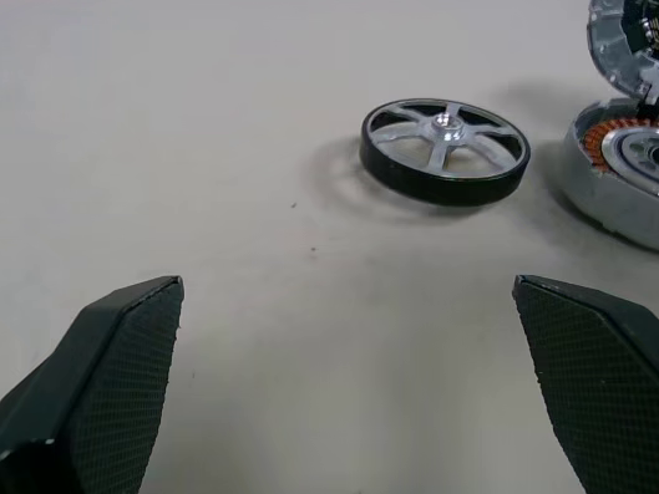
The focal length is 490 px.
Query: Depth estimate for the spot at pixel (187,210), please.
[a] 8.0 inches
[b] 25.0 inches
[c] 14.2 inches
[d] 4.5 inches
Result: [a]
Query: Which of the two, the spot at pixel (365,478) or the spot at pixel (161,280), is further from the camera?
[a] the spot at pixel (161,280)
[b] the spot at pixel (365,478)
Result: [b]
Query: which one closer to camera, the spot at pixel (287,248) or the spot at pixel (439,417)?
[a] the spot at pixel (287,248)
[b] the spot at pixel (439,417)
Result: [b]
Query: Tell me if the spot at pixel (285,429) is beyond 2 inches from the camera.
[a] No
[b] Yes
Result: [b]
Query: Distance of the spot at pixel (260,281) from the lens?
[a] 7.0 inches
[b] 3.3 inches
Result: [a]
